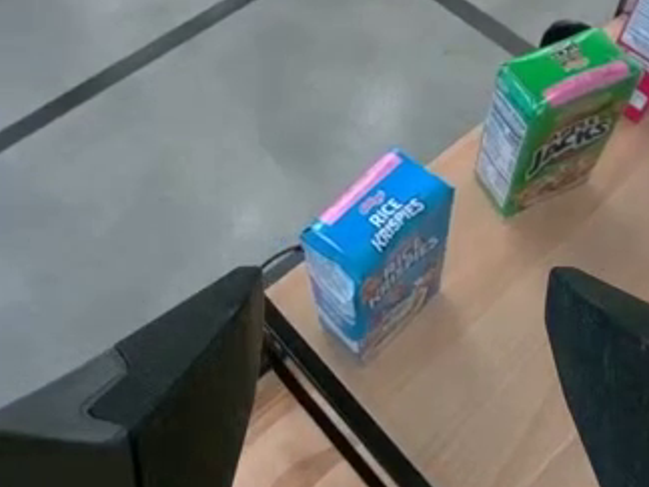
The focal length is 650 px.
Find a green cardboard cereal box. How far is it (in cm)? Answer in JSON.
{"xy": [551, 123], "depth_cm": 37.8}
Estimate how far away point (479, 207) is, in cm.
46.6
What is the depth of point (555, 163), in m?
0.425
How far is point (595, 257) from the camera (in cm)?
44.0
